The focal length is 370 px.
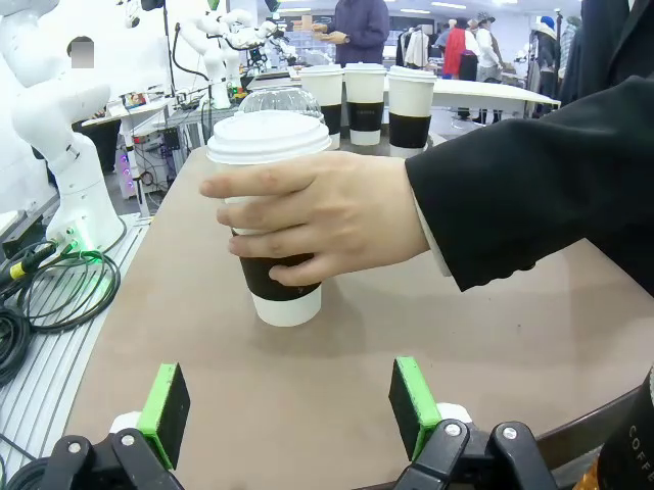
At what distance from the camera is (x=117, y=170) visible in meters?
2.996

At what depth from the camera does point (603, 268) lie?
0.361m

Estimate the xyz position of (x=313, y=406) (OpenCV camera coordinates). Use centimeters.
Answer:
(-1.0, 10.6, 24.4)

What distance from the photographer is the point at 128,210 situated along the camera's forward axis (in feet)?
8.501

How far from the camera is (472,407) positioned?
0.764ft

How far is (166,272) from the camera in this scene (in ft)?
1.297

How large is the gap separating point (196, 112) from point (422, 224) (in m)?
2.276

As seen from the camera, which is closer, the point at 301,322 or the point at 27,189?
the point at 301,322

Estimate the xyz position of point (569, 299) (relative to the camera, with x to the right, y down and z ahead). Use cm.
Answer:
(24.8, 4.6, 32.2)

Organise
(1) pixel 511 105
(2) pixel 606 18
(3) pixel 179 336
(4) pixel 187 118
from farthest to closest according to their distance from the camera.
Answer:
1. (4) pixel 187 118
2. (1) pixel 511 105
3. (2) pixel 606 18
4. (3) pixel 179 336

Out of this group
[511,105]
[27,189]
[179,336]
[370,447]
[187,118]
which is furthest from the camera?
[27,189]

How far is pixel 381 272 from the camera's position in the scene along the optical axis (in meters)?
0.379

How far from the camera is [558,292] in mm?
334

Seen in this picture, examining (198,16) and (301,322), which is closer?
(301,322)

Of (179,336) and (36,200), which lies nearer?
(179,336)

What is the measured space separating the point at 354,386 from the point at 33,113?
70.2 centimetres

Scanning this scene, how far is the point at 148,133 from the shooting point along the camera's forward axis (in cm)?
236.9

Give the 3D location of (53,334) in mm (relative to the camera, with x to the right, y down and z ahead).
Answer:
(-467, 136, 499)

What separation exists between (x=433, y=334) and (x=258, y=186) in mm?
190

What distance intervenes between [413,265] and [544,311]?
0.477 feet

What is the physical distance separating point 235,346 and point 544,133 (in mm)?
282

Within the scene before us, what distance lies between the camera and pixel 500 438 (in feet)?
0.303

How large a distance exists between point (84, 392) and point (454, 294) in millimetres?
346
